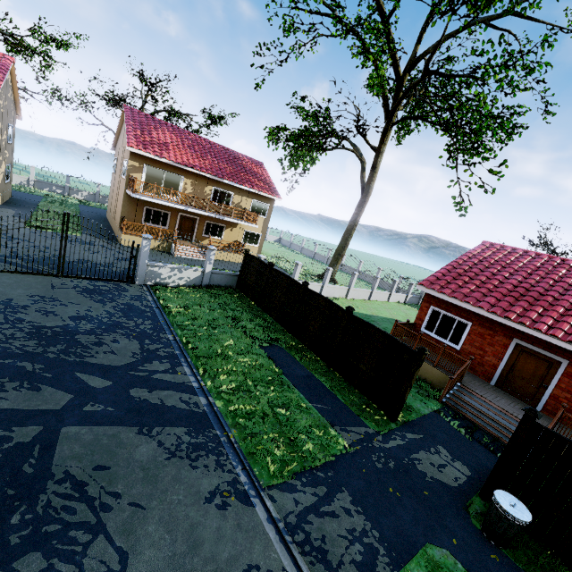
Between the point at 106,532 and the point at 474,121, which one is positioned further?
the point at 474,121

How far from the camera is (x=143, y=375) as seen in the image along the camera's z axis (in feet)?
26.3

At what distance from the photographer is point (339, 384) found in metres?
10.4

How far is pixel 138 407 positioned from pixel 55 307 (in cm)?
600

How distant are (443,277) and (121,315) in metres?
14.9

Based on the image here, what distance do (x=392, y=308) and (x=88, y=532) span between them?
24.8 m

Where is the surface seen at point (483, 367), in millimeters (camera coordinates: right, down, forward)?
(8744, 3612, 12633)

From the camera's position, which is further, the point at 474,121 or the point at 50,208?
the point at 50,208

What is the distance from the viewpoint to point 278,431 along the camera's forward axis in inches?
291

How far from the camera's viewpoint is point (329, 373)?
1095 centimetres

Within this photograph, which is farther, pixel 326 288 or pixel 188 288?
pixel 326 288

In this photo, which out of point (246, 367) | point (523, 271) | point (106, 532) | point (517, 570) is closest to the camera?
point (106, 532)

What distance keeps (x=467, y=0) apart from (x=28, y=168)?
224 ft

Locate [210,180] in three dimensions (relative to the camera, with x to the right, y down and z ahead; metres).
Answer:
(-6.47, -9.00, 24.52)

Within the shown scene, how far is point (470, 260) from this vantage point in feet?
50.9

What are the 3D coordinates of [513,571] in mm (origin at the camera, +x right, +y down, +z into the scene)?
(4411, 5538, 5547)

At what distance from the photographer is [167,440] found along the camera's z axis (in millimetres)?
6262

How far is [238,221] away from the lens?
24.0 meters

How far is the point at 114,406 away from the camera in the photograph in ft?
22.1

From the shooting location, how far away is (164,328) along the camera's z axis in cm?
1095

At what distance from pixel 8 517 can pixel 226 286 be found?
1364cm

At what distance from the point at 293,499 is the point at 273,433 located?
1590 millimetres

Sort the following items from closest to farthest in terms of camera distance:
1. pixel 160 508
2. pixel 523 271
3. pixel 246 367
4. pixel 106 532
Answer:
pixel 106 532 < pixel 160 508 < pixel 246 367 < pixel 523 271
